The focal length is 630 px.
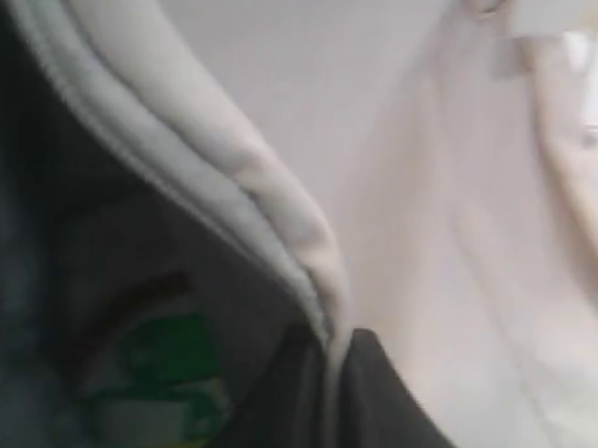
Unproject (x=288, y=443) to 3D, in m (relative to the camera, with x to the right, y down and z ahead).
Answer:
(-0.001, 0.027, 0.079)

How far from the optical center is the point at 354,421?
0.289 feet

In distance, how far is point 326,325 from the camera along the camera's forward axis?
0.111 m

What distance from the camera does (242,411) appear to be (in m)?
0.088

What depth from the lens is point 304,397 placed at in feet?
0.299

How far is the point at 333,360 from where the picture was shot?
0.105m

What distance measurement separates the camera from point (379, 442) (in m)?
0.080

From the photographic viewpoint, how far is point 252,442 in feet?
0.260

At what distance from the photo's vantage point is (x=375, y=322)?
0.247m
